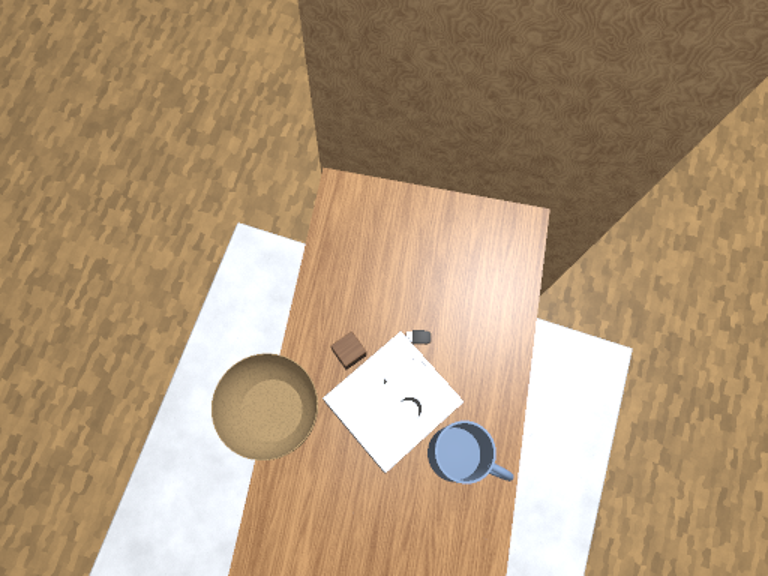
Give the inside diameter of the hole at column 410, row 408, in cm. 3.1
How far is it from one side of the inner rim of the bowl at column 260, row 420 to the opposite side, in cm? 13.4
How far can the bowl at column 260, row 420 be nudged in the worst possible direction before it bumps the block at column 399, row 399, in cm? 0.6
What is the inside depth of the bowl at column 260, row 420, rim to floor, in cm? 6.5
